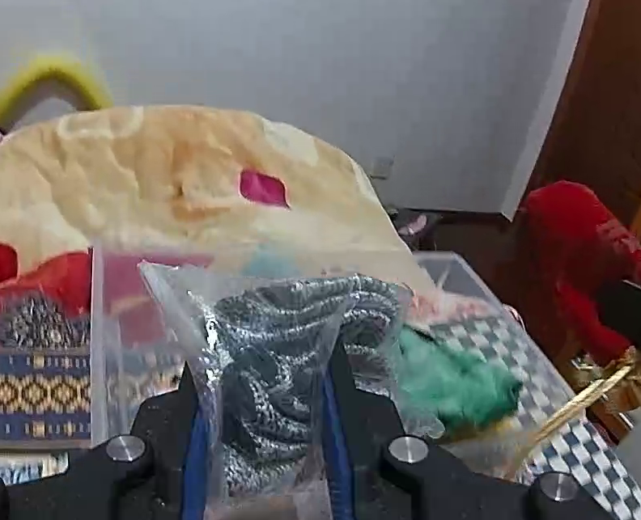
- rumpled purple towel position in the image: not in frame
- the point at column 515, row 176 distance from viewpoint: 243 centimetres
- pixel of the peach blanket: column 155, row 177
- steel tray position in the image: no steel tray in this image
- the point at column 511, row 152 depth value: 232 centimetres
